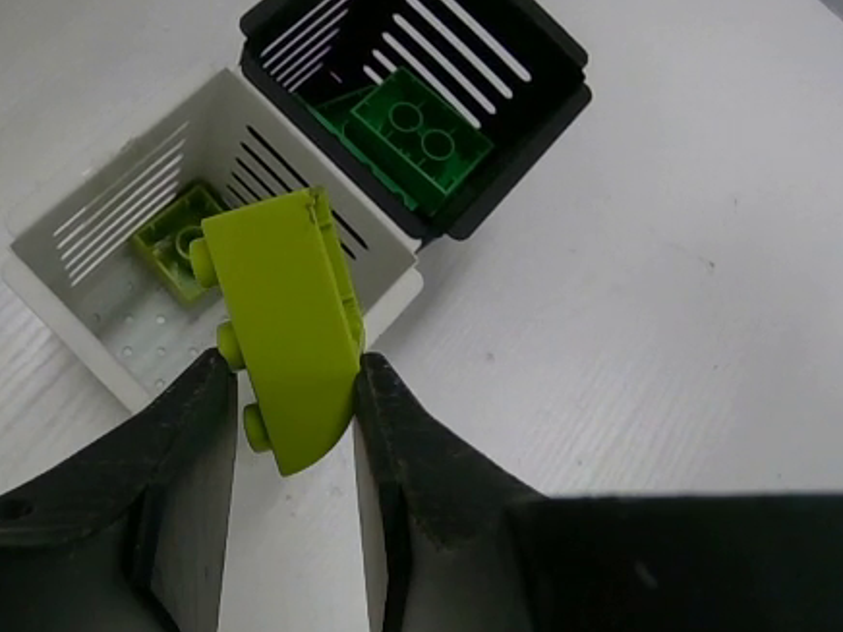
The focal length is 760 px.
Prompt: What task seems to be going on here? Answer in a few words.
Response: Sorting toy bricks by colour

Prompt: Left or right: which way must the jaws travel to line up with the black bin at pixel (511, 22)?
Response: Right.

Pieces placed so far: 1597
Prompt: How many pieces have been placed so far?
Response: 1597 pieces

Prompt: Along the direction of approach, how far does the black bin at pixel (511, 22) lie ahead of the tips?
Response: Approximately 12.8 cm.

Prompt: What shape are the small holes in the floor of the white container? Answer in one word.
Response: Round

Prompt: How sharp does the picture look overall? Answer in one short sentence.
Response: The picture is a little soft and grainy.

